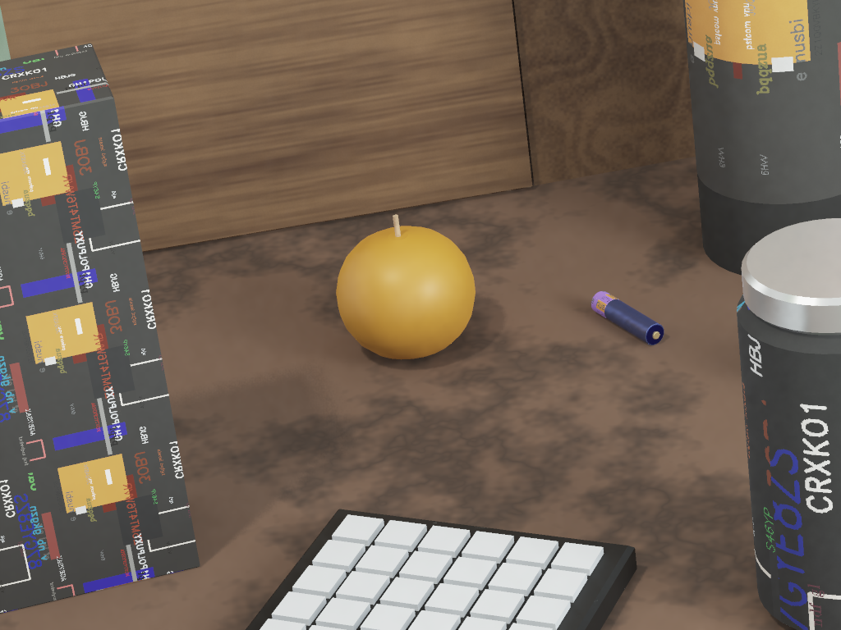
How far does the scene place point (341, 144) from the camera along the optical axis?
1434 millimetres

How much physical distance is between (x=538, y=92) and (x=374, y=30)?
9.2 centimetres

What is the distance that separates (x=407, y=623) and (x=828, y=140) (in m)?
0.344

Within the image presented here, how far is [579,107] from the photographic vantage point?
57.12 inches

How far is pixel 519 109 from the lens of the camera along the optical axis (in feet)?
4.721

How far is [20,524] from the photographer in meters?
1.157

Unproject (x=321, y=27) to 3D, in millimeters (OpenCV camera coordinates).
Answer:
(-48, -140, 1404)

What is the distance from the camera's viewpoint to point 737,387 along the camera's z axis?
1264mm

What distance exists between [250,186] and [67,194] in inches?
13.51

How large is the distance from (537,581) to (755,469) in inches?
4.13

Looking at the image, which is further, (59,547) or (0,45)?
(0,45)

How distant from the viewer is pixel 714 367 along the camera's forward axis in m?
1.282

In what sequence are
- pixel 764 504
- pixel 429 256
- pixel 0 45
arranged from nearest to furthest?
1. pixel 764 504
2. pixel 429 256
3. pixel 0 45

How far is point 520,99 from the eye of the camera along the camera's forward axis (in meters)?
1.436

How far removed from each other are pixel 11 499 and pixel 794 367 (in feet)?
1.069

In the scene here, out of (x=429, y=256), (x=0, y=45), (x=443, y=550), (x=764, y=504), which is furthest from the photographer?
(x=0, y=45)

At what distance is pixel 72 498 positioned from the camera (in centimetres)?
115.7

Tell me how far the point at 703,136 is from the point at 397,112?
0.561ft

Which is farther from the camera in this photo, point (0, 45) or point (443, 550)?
point (0, 45)

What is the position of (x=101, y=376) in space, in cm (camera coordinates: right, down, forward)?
(-12.6, 2.4, 113.6)

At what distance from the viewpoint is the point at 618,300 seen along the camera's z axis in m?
1.325

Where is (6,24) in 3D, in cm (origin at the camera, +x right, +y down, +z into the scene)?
(-19.8, -14.0, 138.2)
